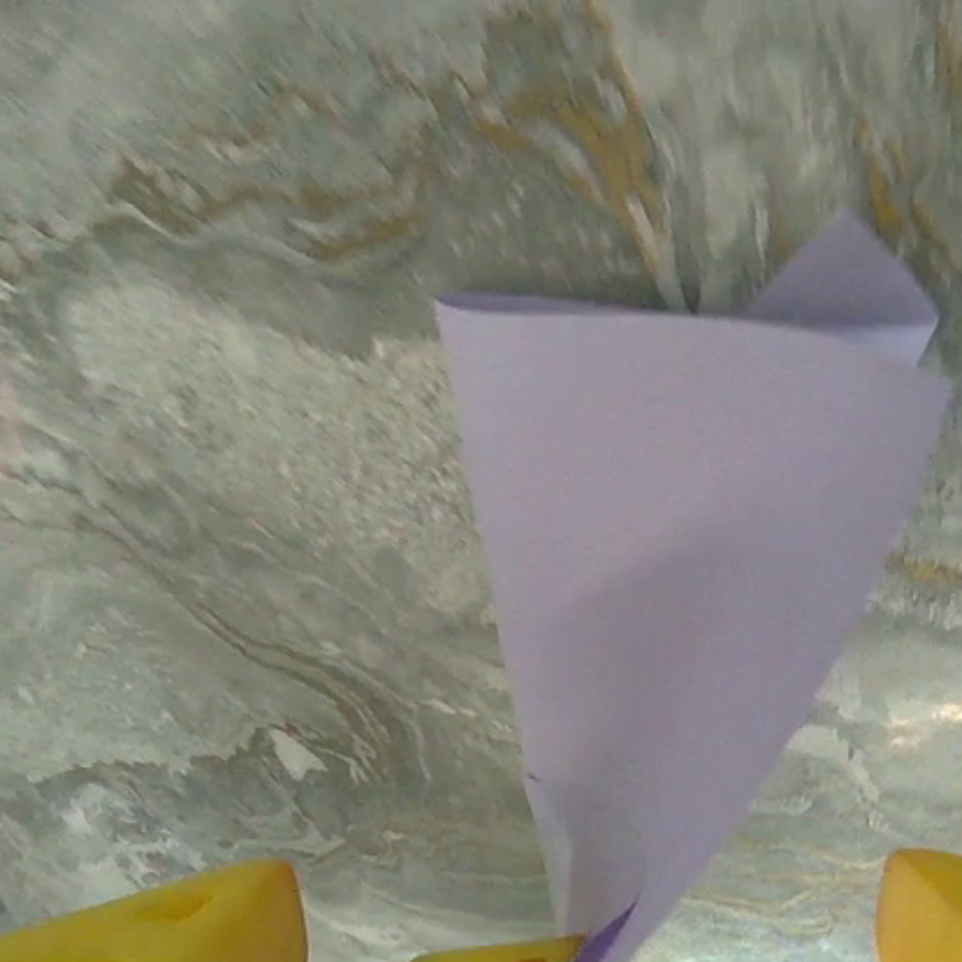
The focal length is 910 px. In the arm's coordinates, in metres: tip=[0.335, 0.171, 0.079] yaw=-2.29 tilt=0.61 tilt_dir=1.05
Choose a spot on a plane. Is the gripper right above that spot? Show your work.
Plane: at (696, 534)
Going straight down, the gripper lands at: (822, 606)
Error right in the picture: about -0.021 m
Error up in the picture: about 0.007 m
Picture right, in the arm's axes = (cos(yaw), sin(yaw)) = (cos(-2.29), sin(-2.29)) = (-0.659, -0.752)
Picture up, in the arm's axes = (-sin(yaw), cos(yaw)) = (0.752, -0.659)
Move = error right * picture right + error up * picture up = -0.021 * (-0.659, -0.752) + 0.007 * (0.752, -0.659) = (0.019, 0.011) m
Goal = tip + move = (0.335, 0.171) + (0.019, 0.011) = (0.354, 0.182) m
Distance to move = sqrt(0.019^2 + 0.011^2) = 0.022 m
Lined up (within 0.02 m)? 0.022 >= 0.02, so no
